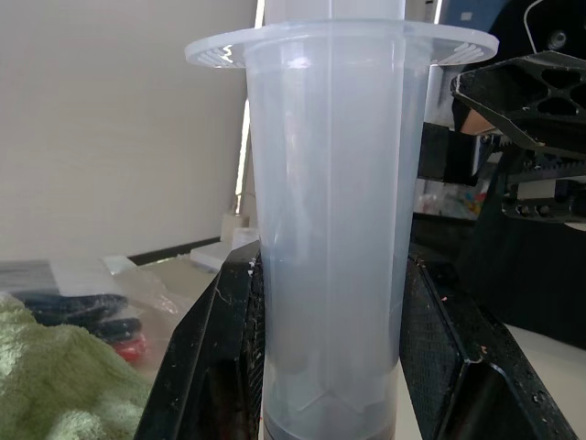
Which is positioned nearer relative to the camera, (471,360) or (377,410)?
(471,360)

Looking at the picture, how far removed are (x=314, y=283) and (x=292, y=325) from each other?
12 millimetres

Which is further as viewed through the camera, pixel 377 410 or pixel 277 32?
pixel 377 410

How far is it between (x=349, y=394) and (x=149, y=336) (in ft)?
1.12

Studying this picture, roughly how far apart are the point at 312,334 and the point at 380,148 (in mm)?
41

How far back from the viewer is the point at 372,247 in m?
0.07

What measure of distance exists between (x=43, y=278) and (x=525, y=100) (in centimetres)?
43.9

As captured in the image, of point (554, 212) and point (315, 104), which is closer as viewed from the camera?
point (315, 104)

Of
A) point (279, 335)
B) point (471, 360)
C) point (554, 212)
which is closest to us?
point (471, 360)

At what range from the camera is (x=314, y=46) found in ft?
0.21

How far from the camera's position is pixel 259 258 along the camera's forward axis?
0.269 ft

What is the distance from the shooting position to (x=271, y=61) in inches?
2.64

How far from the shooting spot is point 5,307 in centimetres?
25.1

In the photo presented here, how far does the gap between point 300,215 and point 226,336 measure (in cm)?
2.6

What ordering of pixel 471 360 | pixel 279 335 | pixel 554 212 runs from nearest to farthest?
1. pixel 471 360
2. pixel 279 335
3. pixel 554 212

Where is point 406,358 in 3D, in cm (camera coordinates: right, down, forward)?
(2.5, 3.0, 7.8)

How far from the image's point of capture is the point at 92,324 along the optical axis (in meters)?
0.33

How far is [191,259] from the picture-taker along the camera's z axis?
2.283ft

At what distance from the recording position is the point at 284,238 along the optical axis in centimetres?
7.4

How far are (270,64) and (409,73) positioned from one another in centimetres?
2.6

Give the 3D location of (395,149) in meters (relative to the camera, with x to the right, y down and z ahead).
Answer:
(0.019, -0.014, 0.068)

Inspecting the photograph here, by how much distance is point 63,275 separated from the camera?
0.39m

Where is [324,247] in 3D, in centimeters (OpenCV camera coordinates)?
(0.6, 0.5, 7.1)
